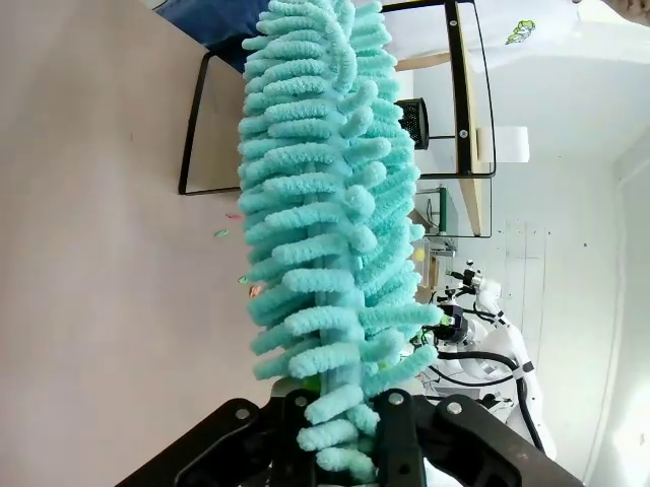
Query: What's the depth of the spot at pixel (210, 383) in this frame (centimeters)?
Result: 49 cm
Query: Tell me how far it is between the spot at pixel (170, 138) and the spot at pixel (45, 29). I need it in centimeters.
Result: 21 cm
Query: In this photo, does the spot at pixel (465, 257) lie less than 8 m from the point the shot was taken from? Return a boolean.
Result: true
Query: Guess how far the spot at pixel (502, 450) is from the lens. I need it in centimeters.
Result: 8 cm
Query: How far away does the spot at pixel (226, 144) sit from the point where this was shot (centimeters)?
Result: 51 cm
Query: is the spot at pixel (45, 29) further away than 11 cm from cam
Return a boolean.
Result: true
